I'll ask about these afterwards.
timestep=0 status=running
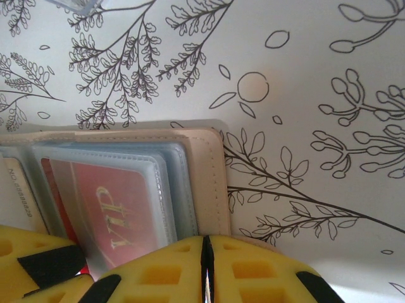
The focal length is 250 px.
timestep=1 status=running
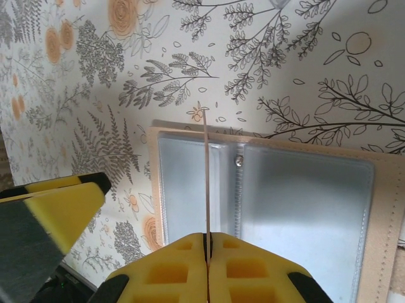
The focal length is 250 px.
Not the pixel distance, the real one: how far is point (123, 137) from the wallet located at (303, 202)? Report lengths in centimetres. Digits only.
16.6
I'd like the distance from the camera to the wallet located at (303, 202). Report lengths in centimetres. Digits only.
12.6
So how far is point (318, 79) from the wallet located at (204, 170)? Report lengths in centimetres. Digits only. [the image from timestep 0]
4.2
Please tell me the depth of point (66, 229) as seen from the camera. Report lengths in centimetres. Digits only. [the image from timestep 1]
13.1
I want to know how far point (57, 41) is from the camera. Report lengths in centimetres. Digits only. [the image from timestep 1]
27.8
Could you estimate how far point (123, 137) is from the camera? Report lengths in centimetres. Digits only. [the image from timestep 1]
22.8
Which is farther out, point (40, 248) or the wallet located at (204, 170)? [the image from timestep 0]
point (40, 248)
